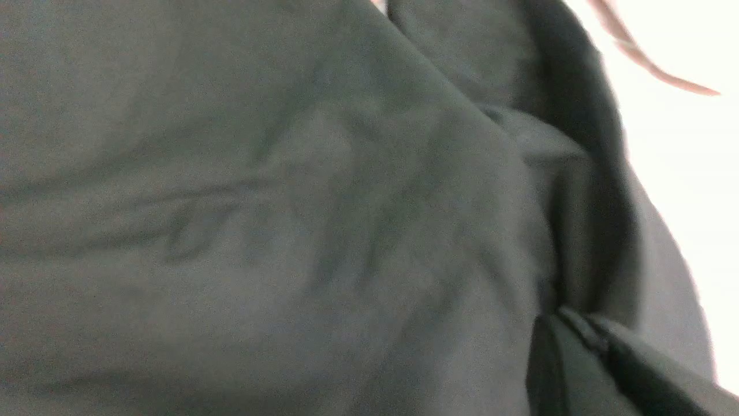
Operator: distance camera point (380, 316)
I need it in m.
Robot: 0.257 metres.
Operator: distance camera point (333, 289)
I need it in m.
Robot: 0.260 metres.
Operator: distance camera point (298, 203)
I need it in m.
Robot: 0.269 metres.
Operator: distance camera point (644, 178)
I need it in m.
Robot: 0.275 metres.
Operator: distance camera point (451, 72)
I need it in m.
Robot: 0.285 metres.
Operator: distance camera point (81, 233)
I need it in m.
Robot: 0.263 metres.
